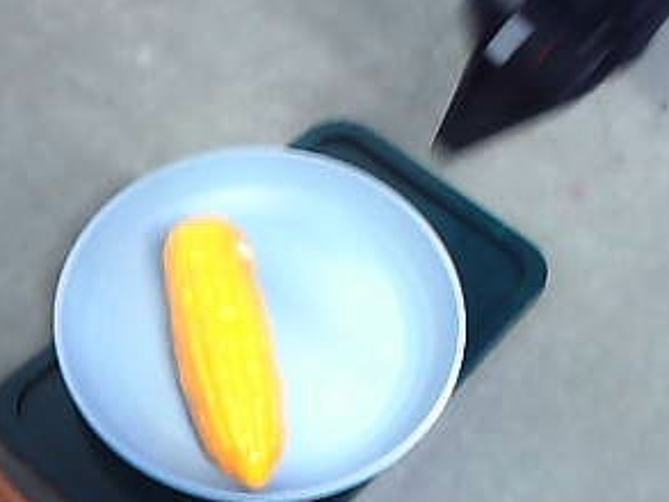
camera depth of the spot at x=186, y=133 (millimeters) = 615
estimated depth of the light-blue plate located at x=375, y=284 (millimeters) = 555
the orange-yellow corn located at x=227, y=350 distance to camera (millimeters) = 488
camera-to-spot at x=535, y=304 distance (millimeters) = 560
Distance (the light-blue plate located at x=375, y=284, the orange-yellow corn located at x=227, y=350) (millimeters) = 103
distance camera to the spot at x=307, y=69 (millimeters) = 650
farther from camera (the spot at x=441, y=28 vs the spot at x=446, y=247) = spot at x=441, y=28
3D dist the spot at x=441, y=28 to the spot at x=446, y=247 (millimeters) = 173
